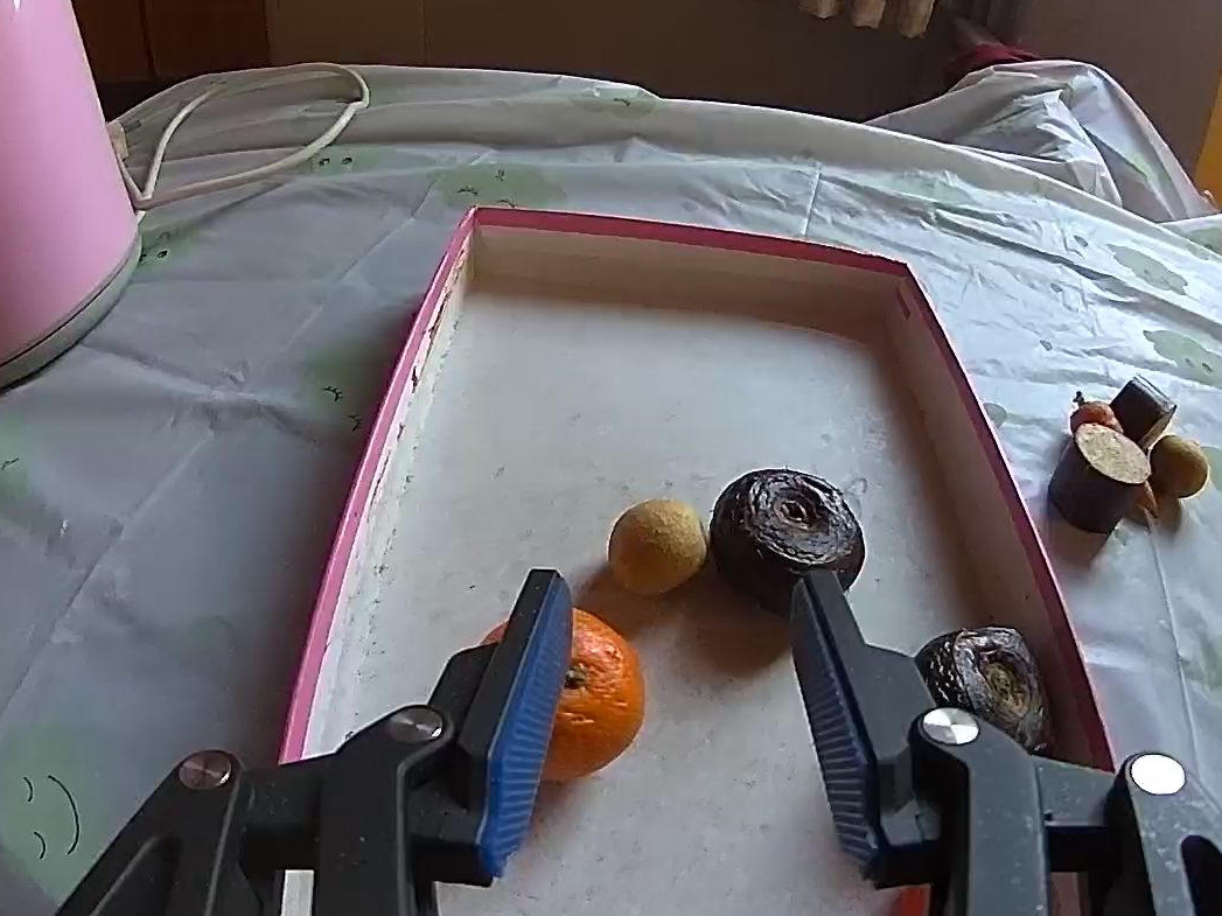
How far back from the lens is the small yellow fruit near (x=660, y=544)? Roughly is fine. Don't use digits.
Eighteen centimetres
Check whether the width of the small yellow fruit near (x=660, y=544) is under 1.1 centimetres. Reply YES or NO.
NO
